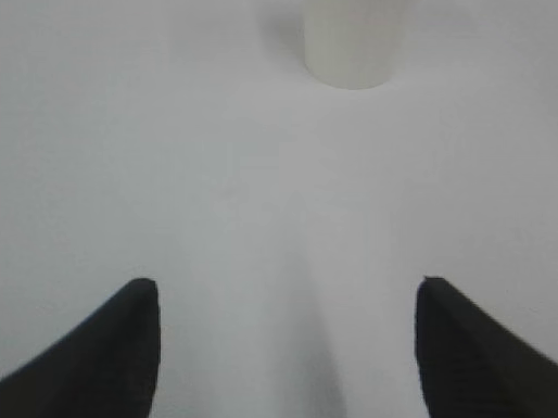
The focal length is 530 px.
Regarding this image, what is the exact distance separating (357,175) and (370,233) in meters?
0.035

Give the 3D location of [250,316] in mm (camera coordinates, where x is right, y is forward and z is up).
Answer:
(-11, 206, -41)

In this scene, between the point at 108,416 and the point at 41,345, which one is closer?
the point at 108,416

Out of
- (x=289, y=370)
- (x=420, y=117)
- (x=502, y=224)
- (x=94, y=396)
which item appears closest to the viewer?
(x=94, y=396)

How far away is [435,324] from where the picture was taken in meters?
0.106

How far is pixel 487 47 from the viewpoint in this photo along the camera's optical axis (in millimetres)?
325

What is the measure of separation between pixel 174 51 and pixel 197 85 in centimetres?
3.6

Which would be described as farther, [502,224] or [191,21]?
[191,21]

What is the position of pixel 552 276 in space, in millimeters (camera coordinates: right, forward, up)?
(110, 220, -27)

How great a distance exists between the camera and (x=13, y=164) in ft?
0.831

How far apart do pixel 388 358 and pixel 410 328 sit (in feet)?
0.051

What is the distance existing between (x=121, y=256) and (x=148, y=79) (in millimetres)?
120

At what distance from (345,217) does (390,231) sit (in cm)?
2.0

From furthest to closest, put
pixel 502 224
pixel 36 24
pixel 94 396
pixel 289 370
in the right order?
1. pixel 36 24
2. pixel 502 224
3. pixel 289 370
4. pixel 94 396

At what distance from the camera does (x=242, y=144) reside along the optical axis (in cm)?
26.6

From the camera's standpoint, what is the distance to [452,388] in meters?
0.101

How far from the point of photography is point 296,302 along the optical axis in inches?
8.26

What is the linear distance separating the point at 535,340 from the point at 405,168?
9.4 cm

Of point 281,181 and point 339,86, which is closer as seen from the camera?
point 281,181

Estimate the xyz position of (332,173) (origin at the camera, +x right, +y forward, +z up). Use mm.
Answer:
(26, 254, 17)

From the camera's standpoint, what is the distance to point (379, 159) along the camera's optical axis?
0.857ft

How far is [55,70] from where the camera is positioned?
0.302m

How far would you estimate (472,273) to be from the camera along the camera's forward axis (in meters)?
0.220
